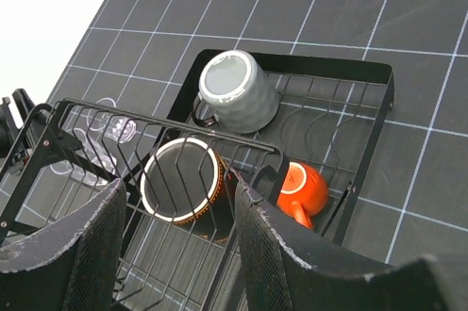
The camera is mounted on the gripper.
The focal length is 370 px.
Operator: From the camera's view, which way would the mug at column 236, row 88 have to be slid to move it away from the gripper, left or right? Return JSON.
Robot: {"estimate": "right"}
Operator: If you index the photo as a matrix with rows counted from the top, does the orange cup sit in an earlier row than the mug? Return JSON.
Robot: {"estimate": "no"}
